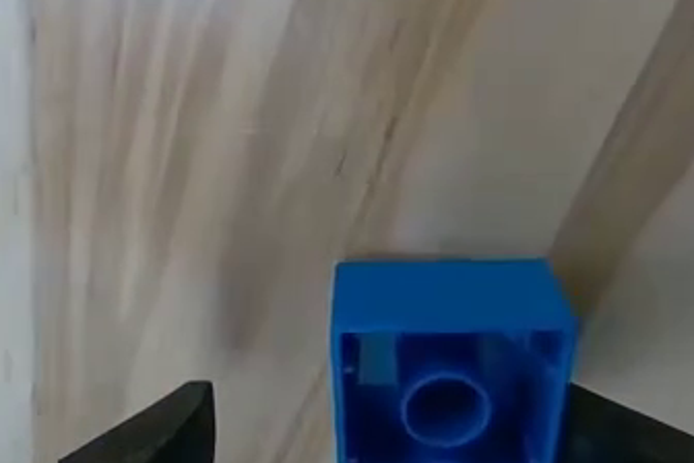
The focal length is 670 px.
1. Distance between end-effector fingertips and the blue block? Reply in plain English.
The blue block is located 2.4cm from the end effector's fingertips.
